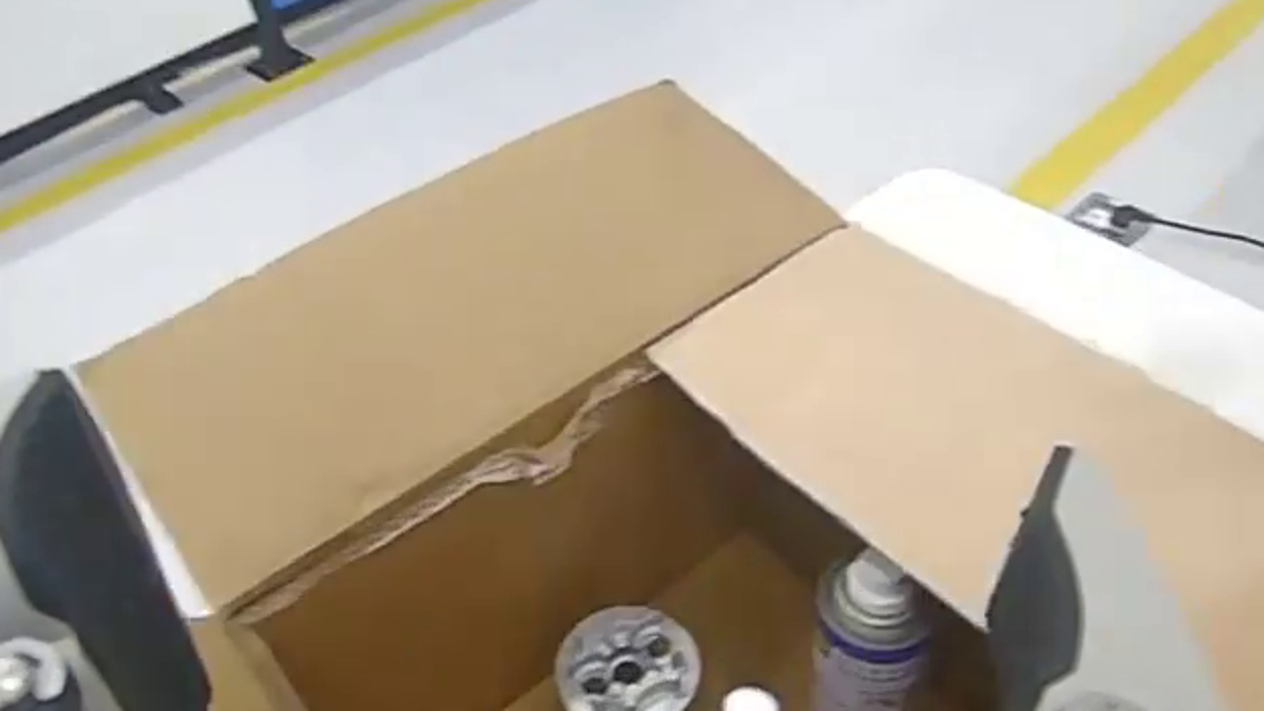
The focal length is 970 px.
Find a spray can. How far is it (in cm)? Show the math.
Location: (867, 669)
Edges: (814, 649), (929, 658)
Apparent size = √((929 - 814)² + (658 - 649)²) = 115 px
Real size ≈ 4.1 cm
Depth = focal length × real size / apparent size = 970 × 4.1 / 115 = 34.6 cm
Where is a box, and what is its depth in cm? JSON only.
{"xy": [606, 365], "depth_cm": 38.0}
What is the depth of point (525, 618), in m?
0.429
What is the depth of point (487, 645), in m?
0.422
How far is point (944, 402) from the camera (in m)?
0.349
